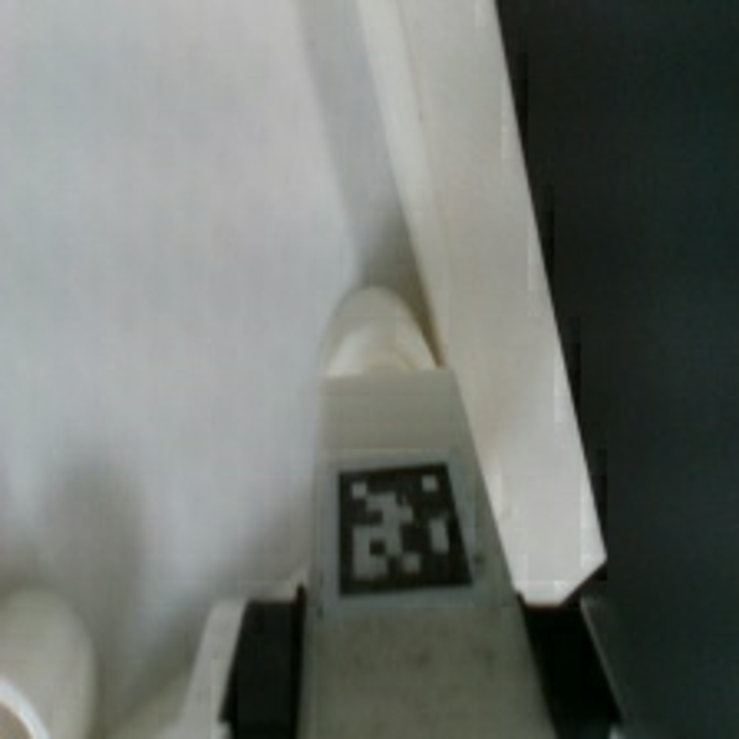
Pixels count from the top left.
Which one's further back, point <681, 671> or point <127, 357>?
Point <681, 671>
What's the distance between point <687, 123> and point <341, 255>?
0.105 m
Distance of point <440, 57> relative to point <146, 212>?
0.084 m
